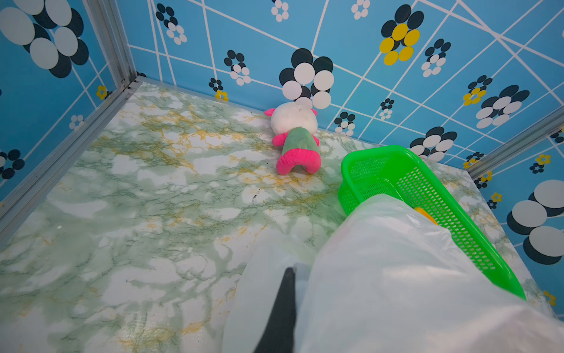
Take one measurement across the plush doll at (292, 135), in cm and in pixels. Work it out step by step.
True size ~ 15.9 cm
Endpoints: (289, 102), (295, 165)
Size in pixels = sqrt((295 - 289)**2 + (165 - 102)**2) = 63 px
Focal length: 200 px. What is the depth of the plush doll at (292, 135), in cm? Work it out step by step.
Distance from the camera = focal length * true size / size in pixels = 200 * 15.9 / 63 = 50.5 cm
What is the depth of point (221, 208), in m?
0.380
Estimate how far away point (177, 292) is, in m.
0.291
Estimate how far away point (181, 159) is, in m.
0.411
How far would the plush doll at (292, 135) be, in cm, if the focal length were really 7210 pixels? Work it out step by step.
Distance from the camera = focal length * true size / size in pixels = 7210 * 15.9 / 63 = 1819.7 cm
